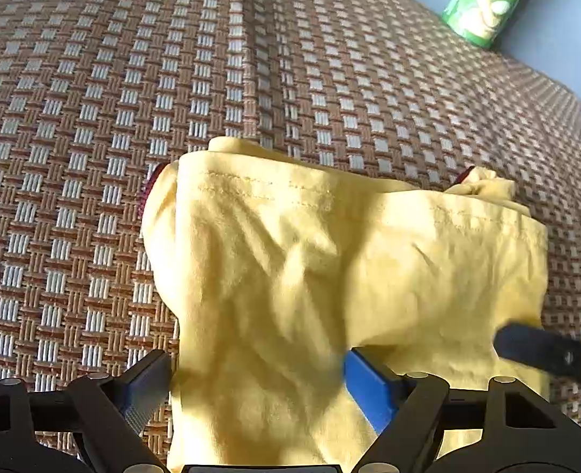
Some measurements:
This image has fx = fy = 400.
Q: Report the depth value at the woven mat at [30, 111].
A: ~19 cm
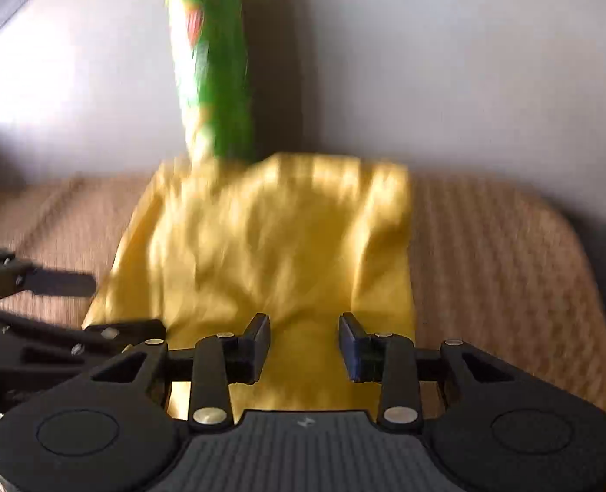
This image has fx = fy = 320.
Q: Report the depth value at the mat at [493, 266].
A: ~21 cm
